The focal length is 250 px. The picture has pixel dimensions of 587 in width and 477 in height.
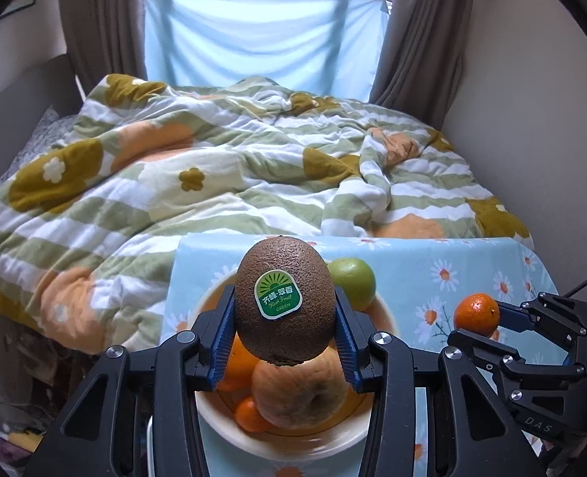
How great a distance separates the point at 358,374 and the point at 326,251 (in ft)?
0.791

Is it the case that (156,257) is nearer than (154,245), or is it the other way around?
(156,257)

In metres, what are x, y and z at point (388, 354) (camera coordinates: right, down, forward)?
(0.031, 0.038, 0.070)

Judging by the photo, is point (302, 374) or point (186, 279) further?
point (186, 279)

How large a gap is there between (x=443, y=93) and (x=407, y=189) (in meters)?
0.859

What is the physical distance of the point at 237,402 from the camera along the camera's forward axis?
0.176 meters

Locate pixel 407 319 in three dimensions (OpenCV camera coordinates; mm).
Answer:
(136, 98, 261)

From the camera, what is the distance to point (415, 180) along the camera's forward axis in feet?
2.488

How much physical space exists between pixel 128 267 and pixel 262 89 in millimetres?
903

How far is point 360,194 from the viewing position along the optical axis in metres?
0.529

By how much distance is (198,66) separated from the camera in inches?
40.83

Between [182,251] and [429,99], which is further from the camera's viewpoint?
[429,99]

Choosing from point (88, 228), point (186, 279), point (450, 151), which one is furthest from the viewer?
point (450, 151)

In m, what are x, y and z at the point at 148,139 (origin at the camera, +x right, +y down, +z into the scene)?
(-0.410, -0.278, 0.571)

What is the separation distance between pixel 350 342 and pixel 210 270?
0.222m

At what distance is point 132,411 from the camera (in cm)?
5.1

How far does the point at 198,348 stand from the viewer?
7.5cm

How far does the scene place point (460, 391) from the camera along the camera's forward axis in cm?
5.0

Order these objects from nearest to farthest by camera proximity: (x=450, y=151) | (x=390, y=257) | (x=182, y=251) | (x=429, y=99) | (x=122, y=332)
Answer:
(x=182, y=251), (x=390, y=257), (x=122, y=332), (x=450, y=151), (x=429, y=99)

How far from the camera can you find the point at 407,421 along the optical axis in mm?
44

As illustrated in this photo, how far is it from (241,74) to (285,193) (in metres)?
0.960

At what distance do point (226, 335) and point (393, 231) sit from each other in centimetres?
54.4

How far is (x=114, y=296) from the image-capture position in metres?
0.381
